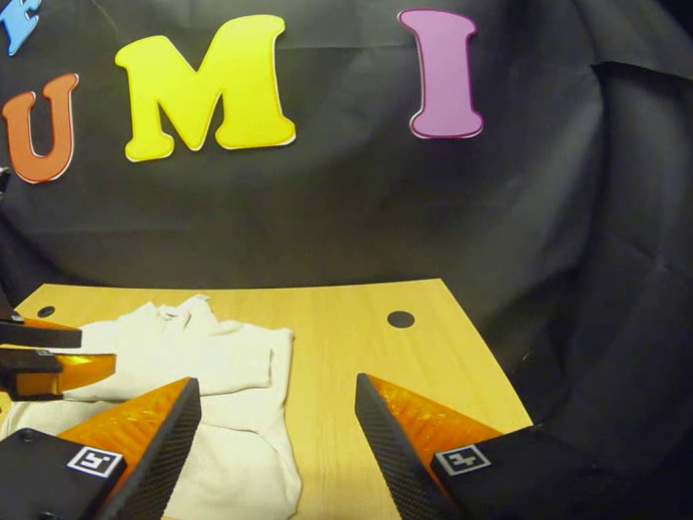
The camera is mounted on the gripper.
Is the point at (144,412) nearer the camera than the point at (405,260), or is it the reverse? Reply in plain English.
=> Measured from the camera, the closer of the point at (144,412) and the point at (405,260) is the point at (144,412).
Report the depth value at the point at (242,466). Reply in plain English.
=> Measured from the camera, the point at (242,466) is 29.6 centimetres away.
depth of the point at (50,49)
Reply in plain English.
=> Relative to the camera, the point at (50,49) sits at a depth of 32.3 centimetres.
